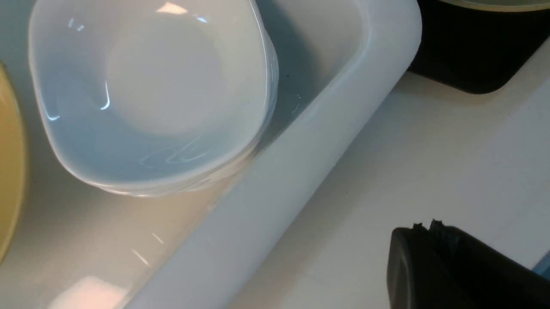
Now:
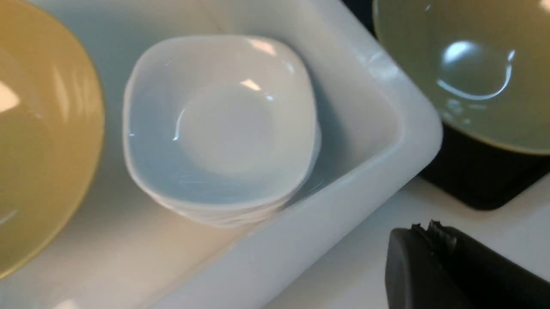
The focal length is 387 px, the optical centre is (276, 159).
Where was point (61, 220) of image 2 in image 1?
[9, 234]
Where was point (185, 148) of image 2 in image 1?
[122, 115]
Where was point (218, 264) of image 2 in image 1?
[184, 251]
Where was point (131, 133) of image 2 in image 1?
[52, 116]
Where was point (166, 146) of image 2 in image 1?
[98, 120]
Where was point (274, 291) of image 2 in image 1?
[257, 264]
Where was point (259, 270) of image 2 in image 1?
[232, 246]
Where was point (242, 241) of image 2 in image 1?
[204, 218]
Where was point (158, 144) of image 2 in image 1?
[88, 119]
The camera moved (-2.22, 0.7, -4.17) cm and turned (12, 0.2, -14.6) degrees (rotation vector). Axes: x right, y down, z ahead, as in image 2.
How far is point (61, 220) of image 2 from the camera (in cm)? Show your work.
In image 1: (9, 234)
Lens distortion: small
With the camera's turn undone = (9, 234) rotated by (-12, -0.2, 14.6) degrees = (-27, 246)
Shift in x = -27 - 61 = -88 px
Pixels from centre = -27 - 276 = -303 px
Depth = (focal length · move right - pixels from centre · move ahead) / shift = (387 · (-2.22) - (-303) · (-4.17)) / (-88) = (-859.14 - 1263.51) / (-88) = -2122.65 / (-88) = 24.1 cm
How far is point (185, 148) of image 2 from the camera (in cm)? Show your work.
In image 1: (122, 115)
Lens distortion: small
With the camera's turn undone = (122, 115) rotated by (-12, -0.2, 14.6) degrees = (128, 158)
Shift in x = 128 - 185 = -57 px
Pixels from centre = 128 - 276 = -148 px
Depth = (focal length · move right - pixels from centre · move ahead) / shift = (387 · (-2.22) - (-148) · (-4.17)) / (-57) = (-859.14 - 617.16) / (-57) = -1476.3 / (-57) = 25.9 cm
